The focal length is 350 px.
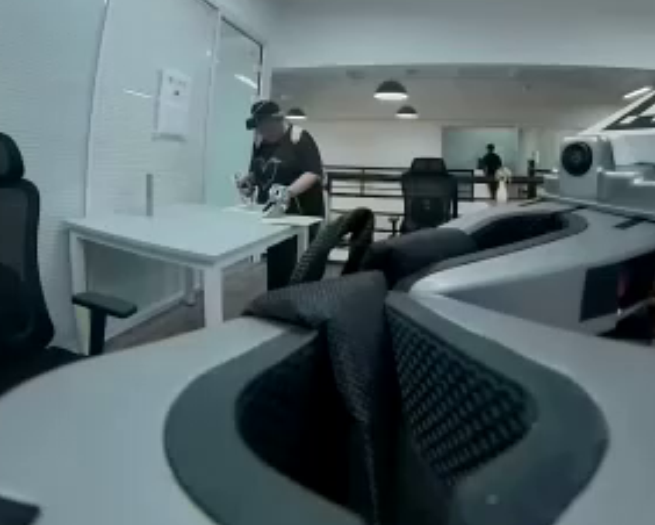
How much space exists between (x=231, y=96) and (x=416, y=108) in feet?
8.42

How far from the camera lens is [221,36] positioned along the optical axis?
2436 mm

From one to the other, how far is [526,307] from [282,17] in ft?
12.71

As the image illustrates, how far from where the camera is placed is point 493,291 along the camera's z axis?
0.10m

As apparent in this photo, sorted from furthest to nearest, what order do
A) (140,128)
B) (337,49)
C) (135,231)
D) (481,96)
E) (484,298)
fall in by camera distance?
(481,96)
(337,49)
(140,128)
(135,231)
(484,298)

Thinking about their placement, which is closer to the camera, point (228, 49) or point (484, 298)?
point (484, 298)

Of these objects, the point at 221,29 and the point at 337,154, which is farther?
the point at 337,154

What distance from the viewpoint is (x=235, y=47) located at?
2.67 metres

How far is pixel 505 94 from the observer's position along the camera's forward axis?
382.1 centimetres

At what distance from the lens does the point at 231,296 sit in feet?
9.53

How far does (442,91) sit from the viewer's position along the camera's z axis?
13.112 feet

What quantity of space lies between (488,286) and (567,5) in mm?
3925

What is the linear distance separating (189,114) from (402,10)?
2251 mm

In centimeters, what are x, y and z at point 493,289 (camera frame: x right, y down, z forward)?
(4.9, 1.0, 10.3)

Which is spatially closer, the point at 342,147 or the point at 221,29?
the point at 221,29

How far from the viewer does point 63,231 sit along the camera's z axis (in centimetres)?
162.6

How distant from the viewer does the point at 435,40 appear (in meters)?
2.72

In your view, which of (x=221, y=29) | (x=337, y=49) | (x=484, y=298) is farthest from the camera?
(x=337, y=49)

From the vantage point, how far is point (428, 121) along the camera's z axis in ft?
13.79

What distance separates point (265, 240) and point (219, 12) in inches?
79.63

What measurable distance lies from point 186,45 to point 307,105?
8.016ft

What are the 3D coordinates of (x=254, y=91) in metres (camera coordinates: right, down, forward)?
(-0.774, -1.641, 3.188)

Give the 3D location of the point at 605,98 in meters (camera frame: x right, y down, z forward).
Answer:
(3.859, -1.976, 3.583)
